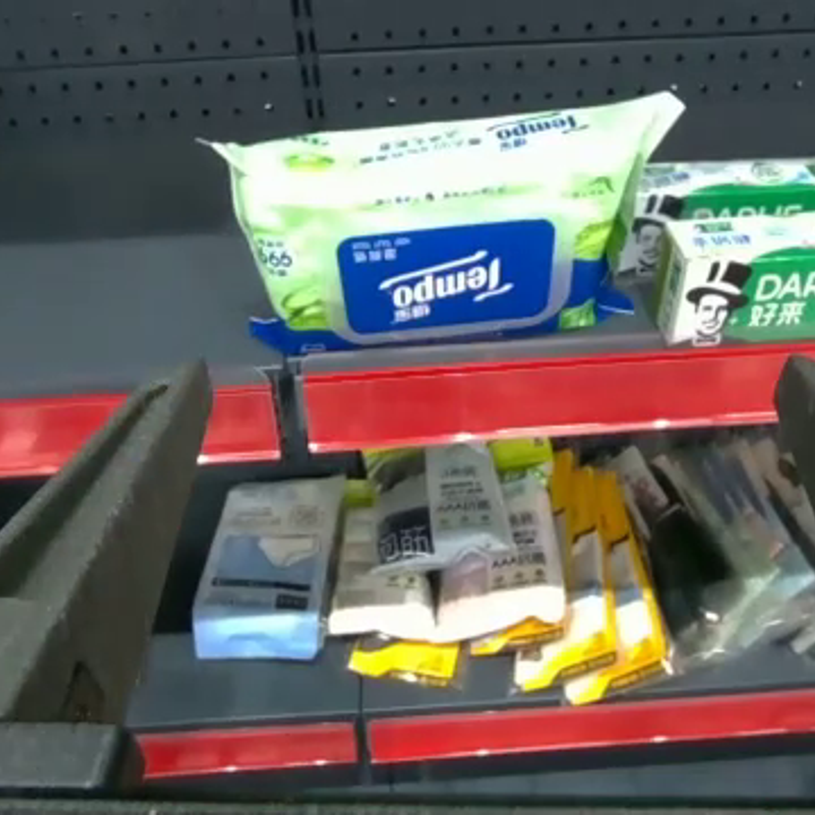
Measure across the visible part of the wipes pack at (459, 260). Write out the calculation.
Physical span ≈ 10.3 cm
Edge pixels: (445, 122), (468, 336)
Span in pixels = √((468 − 445)² + (336 − 122)²) = 215 px
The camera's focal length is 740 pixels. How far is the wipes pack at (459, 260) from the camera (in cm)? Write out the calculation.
Depth = focal length × physical span ÷ span in pixels = 740 × 10.3 ÷ 215 = 35.5 cm
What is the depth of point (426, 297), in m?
0.354
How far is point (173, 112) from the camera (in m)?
0.557
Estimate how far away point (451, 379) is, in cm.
38.0
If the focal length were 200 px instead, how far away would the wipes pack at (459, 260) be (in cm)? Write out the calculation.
Depth = focal length × physical span ÷ span in pixels = 200 × 10.3 ÷ 215 = 9.6 cm
